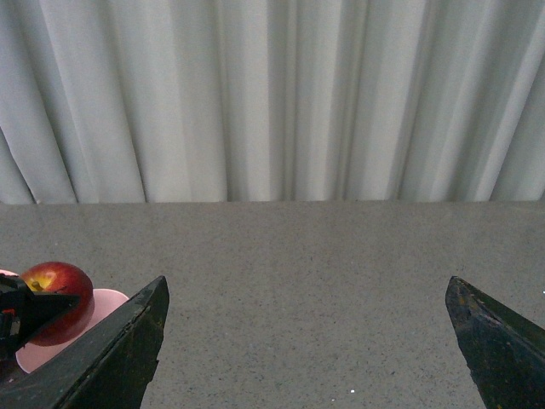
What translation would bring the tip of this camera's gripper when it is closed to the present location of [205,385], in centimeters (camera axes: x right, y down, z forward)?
(-8.2, 17.3, 27.2)

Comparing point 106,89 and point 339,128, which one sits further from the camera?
point 339,128

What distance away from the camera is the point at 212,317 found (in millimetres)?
455

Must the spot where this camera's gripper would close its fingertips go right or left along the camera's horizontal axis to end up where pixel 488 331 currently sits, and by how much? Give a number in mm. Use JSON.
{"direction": "right", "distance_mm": 45}

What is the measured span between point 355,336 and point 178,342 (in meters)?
0.22

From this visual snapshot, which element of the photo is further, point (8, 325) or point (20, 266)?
point (20, 266)

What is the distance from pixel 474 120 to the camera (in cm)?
68.9

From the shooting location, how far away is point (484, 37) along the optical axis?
58.6cm

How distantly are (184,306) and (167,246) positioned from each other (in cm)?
15.0

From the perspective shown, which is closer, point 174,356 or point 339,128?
point 174,356

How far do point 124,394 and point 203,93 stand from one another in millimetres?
603

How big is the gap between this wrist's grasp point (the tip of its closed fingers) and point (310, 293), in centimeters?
40.9

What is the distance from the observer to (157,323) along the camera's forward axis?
9.1 cm

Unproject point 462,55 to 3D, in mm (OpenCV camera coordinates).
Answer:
(347, -279, 613)

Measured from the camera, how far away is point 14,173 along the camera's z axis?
0.67 m

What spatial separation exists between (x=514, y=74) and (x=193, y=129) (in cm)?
60.6

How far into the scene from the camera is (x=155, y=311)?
8.9cm

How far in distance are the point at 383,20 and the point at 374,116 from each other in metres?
0.17

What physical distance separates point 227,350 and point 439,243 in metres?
0.42

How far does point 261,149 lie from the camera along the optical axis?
2.233ft

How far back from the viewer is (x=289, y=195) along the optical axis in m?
0.78

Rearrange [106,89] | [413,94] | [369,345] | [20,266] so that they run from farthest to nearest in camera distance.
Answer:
[413,94], [106,89], [20,266], [369,345]

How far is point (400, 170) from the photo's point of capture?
2.463 ft

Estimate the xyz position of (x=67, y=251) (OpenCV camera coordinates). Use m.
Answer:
(-0.351, 0.074, 0.575)

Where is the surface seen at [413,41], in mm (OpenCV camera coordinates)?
(246, -293, 589)

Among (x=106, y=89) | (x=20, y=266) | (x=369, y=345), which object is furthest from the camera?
(x=106, y=89)

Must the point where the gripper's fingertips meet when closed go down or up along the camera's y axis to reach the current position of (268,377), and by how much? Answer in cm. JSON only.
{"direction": "down", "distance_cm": 16.9}
